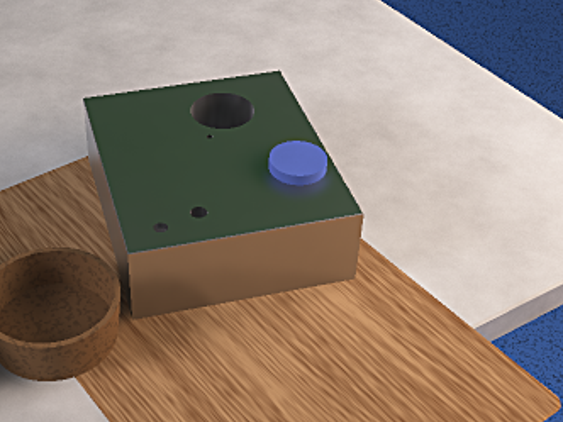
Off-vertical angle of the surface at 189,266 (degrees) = 0
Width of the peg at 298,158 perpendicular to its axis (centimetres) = 4
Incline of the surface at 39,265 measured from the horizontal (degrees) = 84
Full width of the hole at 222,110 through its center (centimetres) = 5
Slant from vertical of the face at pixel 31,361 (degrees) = 6
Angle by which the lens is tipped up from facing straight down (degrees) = 50
